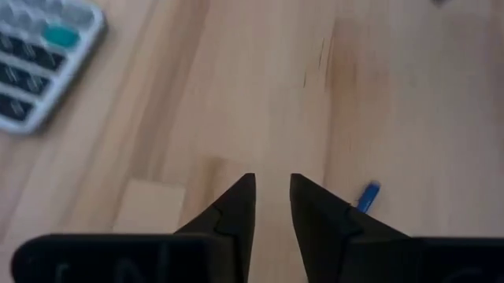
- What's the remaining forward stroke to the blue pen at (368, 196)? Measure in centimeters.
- 5.3 cm
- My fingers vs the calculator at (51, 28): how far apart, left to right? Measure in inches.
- Left 6.7 in
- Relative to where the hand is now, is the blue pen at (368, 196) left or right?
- Right
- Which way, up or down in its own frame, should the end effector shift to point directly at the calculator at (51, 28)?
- Up
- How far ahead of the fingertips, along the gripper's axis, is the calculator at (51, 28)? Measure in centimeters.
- 12.0 cm
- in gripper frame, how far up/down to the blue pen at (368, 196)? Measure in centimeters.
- Down 3.7 cm
